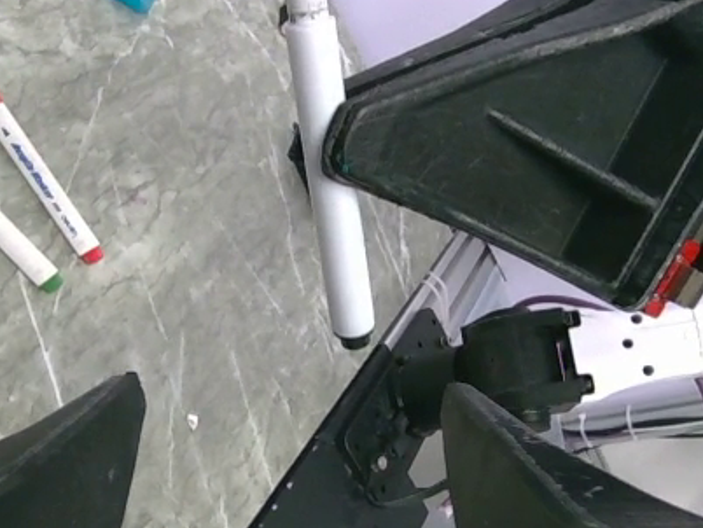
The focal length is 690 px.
<question>Quick one: depth of the surface at (542, 355)? Use mm.</question>
<answer>469 millimeters</answer>
<question>Measured from the camera, is the surface at (441, 341) farther than the surface at (198, 469)? Answer yes or no.</question>
<answer>Yes</answer>
<question>Check which of the surface at (203, 229) and the surface at (572, 465) is farther from the camera.</question>
<answer>The surface at (203, 229)</answer>
<question>What distance is the surface at (612, 247) from the camera at? Use mm.</question>
<answer>160 millimeters</answer>
<question>Taking depth into account, what's the distance between the surface at (198, 469) and the surface at (542, 355)? Use mm.</question>
<answer>241 millimeters</answer>
<question>From where this photo was taken, how far away is the surface at (579, 180)? Use mm.</question>
<answer>157 millimeters</answer>
<question>Judging from the image, how far is the surface at (441, 341) from the surface at (612, 247)? Use mm.</question>
<answer>480 millimeters</answer>
